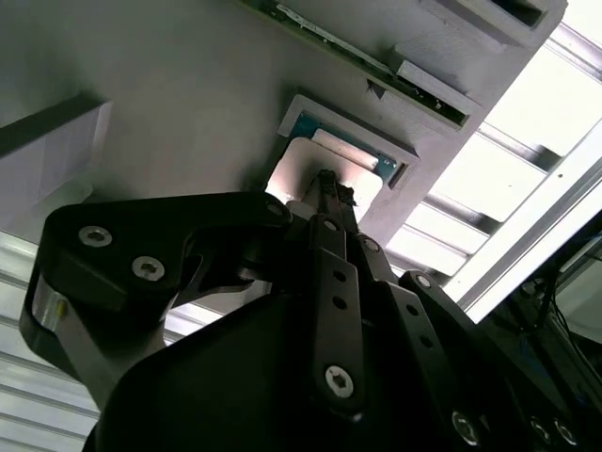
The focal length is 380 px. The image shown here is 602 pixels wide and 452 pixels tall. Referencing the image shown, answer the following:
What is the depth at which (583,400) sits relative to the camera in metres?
0.804

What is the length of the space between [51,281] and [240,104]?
0.345 feet

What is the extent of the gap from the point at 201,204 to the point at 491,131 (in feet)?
0.436

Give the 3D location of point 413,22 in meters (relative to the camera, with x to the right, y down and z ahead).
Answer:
(0.042, -0.074, 0.136)

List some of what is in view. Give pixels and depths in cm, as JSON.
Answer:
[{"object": "tray", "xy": [188, 113], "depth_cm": 15.7}, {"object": "cpu", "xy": [293, 168], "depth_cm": 15.3}]

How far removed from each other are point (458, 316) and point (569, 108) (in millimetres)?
115

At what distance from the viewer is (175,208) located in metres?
0.094

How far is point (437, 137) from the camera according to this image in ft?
0.520

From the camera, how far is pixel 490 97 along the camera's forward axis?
149 millimetres

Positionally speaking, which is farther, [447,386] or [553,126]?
[553,126]

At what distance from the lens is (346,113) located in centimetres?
15.4

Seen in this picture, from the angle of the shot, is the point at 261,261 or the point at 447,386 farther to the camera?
the point at 261,261

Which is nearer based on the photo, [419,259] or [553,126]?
[553,126]

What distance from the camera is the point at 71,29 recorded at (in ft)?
0.465

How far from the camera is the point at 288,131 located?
14.7 centimetres

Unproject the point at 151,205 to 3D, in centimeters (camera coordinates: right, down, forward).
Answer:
(-3.6, -0.4, 9.0)

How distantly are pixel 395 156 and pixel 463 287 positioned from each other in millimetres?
103

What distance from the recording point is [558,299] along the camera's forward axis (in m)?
1.114
